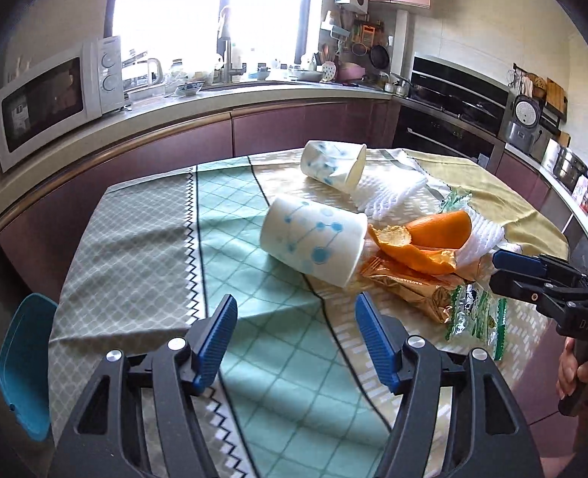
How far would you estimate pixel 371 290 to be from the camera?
7.05 inches

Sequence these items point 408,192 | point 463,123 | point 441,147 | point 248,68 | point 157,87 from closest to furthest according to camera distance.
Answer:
point 408,192 → point 157,87 → point 248,68 → point 463,123 → point 441,147

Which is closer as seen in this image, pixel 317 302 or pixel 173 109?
pixel 317 302

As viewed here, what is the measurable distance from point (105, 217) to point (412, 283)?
344mm

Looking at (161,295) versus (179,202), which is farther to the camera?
(179,202)

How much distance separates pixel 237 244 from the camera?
211 millimetres

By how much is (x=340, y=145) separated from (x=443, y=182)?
23.4cm

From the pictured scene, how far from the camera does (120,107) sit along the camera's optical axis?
1.506ft

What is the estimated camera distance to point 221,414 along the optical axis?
10.3 centimetres

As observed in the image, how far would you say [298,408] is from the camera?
109mm

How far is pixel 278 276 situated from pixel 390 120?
1707mm

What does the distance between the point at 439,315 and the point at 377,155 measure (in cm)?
35.6

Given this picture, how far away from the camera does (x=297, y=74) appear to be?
1167 millimetres

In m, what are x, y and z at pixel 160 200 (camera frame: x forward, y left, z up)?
(0.255, 0.167, 0.048)

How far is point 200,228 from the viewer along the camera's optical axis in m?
0.22

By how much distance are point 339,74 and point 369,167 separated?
1.62 metres

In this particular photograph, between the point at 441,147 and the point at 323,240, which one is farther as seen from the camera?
the point at 441,147

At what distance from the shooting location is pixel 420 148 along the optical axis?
1.42 meters

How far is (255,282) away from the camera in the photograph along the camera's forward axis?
7.11 inches

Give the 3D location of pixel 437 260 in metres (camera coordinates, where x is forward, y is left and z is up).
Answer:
(0.173, -0.123, -0.019)

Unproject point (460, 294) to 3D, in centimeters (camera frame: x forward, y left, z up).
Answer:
(14.4, -12.9, -4.3)

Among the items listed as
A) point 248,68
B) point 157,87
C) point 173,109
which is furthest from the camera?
point 248,68

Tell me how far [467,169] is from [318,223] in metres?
0.56
